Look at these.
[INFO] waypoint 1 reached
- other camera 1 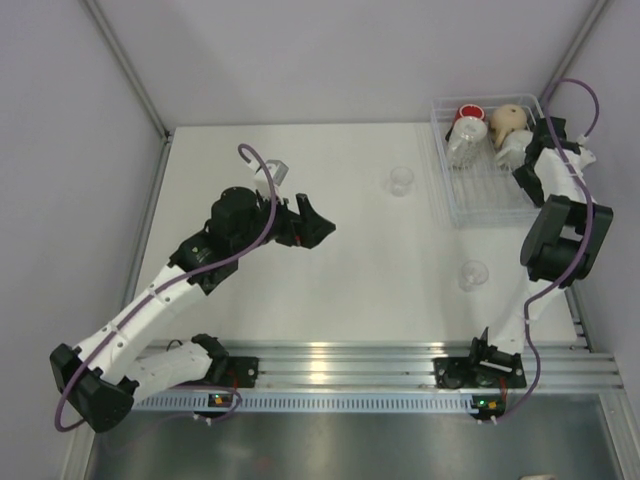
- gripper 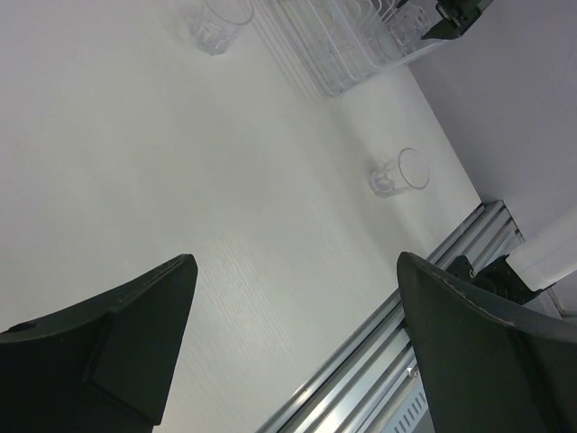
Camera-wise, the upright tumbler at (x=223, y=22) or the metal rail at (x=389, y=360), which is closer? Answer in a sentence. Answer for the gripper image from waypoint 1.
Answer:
Looking at the upright tumbler at (x=223, y=22) and the metal rail at (x=389, y=360), what sits nearer the lens is the upright tumbler.
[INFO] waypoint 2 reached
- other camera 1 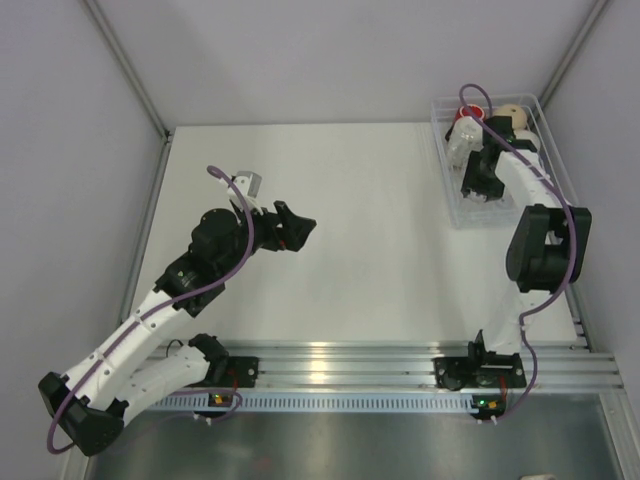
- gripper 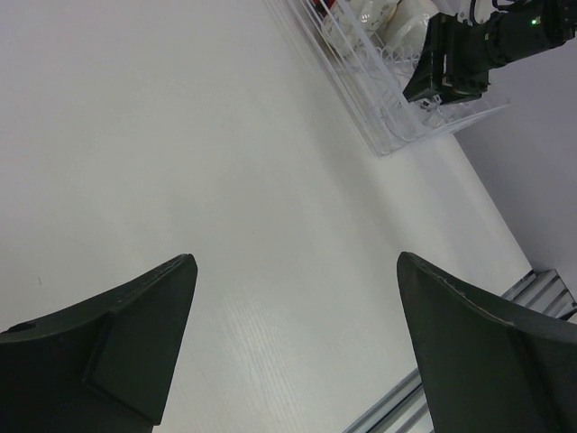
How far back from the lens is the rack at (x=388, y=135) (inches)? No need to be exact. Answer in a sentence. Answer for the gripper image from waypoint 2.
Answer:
The rack at (x=388, y=135) lies at roughly 25 inches from the camera.
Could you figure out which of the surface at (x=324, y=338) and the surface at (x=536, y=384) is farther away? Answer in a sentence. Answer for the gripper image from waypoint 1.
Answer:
Of the surface at (x=324, y=338) and the surface at (x=536, y=384), the one sitting further away is the surface at (x=324, y=338).
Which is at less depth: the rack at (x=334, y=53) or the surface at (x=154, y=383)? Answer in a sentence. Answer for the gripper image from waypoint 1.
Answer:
Looking at the rack at (x=334, y=53) and the surface at (x=154, y=383), the camera sits closer to the surface at (x=154, y=383).
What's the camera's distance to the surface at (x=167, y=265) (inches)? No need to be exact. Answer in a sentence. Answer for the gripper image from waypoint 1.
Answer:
The photo places the surface at (x=167, y=265) at a depth of 5 inches.
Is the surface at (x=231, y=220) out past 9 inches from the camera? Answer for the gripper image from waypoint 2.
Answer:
yes
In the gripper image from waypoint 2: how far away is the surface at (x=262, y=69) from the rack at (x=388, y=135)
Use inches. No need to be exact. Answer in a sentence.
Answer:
The distance from the rack at (x=388, y=135) to the surface at (x=262, y=69) is 10 inches.
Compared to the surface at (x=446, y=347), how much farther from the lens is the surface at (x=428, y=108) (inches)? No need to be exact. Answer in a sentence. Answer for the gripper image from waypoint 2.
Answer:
From the viewpoint, the surface at (x=428, y=108) is farther than the surface at (x=446, y=347) by approximately 19 inches.
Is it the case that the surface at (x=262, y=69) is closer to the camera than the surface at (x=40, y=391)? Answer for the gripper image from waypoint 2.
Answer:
no
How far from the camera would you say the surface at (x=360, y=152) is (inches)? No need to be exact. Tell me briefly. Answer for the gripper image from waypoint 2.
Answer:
The depth of the surface at (x=360, y=152) is 23 inches.
